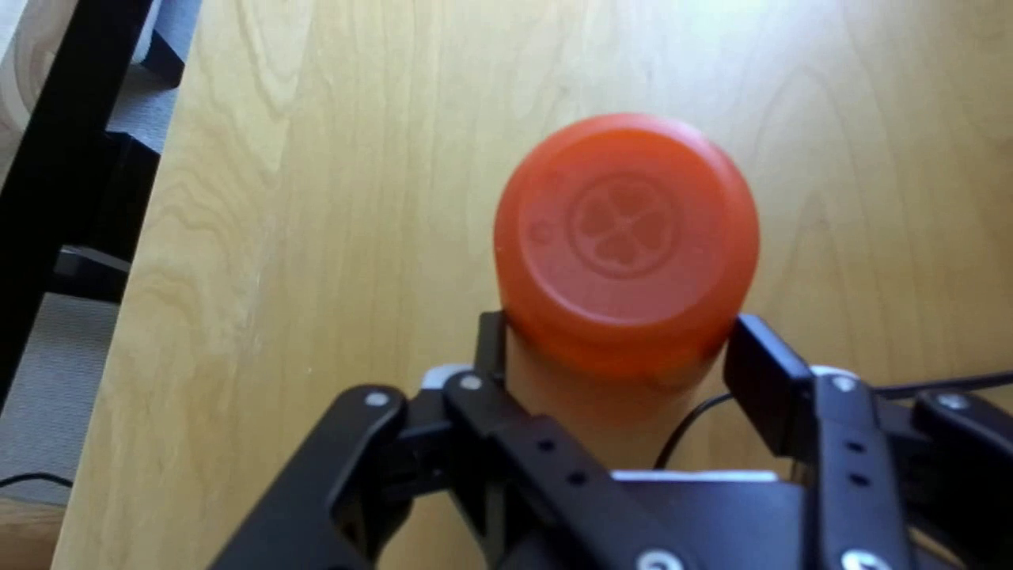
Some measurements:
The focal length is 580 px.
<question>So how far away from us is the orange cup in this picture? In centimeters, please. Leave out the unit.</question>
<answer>14</answer>
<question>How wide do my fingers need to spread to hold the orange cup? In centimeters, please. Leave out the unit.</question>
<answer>6</answer>
